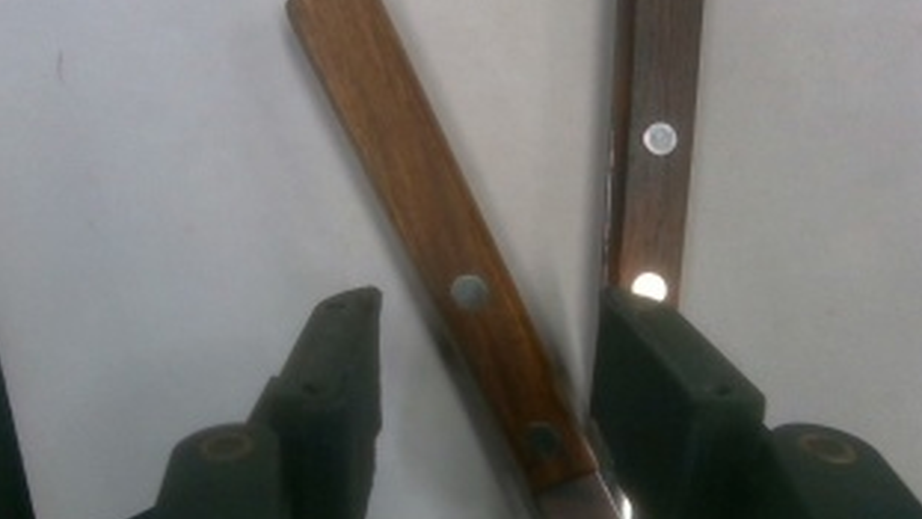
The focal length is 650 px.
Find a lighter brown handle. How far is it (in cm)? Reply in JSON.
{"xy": [339, 16], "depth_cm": 11.1}
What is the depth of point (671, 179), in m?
0.114
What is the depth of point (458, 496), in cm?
12.0
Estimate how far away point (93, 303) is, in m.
0.119
